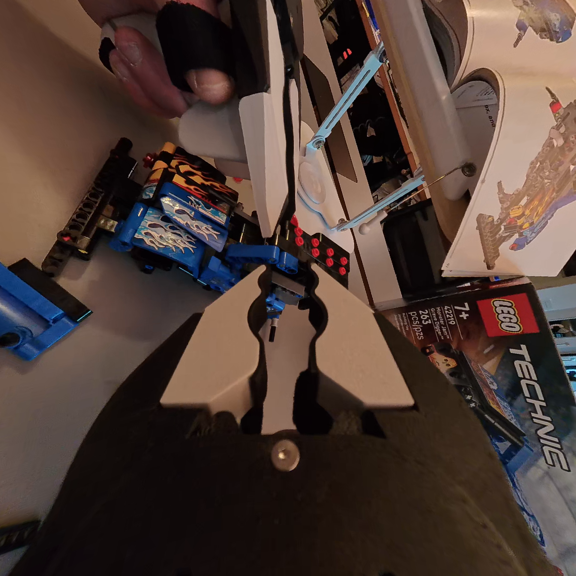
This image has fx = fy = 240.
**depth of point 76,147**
Looking through the camera, point 76,147 is about 15.6 cm away.

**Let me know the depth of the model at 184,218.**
The distance between the lens and the model at 184,218 is 12.8 cm.

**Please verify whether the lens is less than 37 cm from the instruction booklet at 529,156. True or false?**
true

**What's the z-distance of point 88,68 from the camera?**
From where the picture was taken, point 88,68 is about 17.4 cm away.

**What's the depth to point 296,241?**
Seen from the camera, point 296,241 lies at a depth of 14.9 cm.

